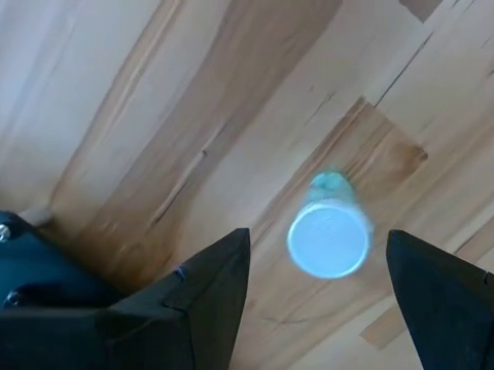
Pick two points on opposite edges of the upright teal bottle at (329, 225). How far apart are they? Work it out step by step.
Real size: about 2.6 cm
Endpoints: (298, 212), (370, 243)
Apparent size = sqrt((370 - 298)^2 + (243 - 212)^2) = 78 px
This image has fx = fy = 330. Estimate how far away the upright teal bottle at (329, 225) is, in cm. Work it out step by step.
Distance from the camera = focal length * real size / apparent size = 330 * 2.6 / 78 = 11.0 cm
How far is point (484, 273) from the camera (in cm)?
7.5
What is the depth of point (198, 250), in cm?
19.0
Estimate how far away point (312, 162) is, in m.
0.169
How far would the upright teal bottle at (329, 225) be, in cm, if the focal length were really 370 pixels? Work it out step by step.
Distance from the camera = focal length * real size / apparent size = 370 * 2.6 / 78 = 12.3 cm
